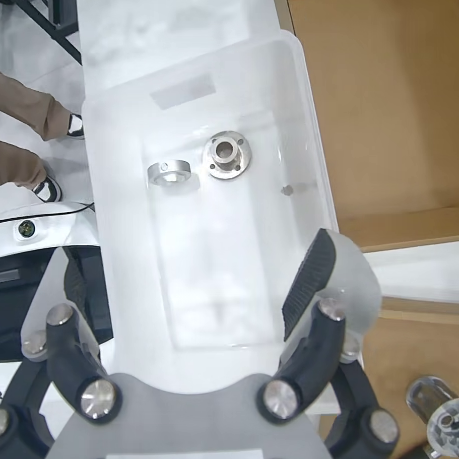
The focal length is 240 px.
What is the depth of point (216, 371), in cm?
28.5
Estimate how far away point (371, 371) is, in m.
0.241
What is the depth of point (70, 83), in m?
1.083
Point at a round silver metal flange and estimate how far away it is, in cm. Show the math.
Pixel: (226, 150)
Edges: (212, 175), (241, 135)
Span in pixels = sqrt((241 - 212)^2 + (175 - 135)^2) = 49 px
Real span: about 5.9 cm
Depth = focal length * real span / span in pixels = 240 * 5.9 / 49 = 28.9 cm
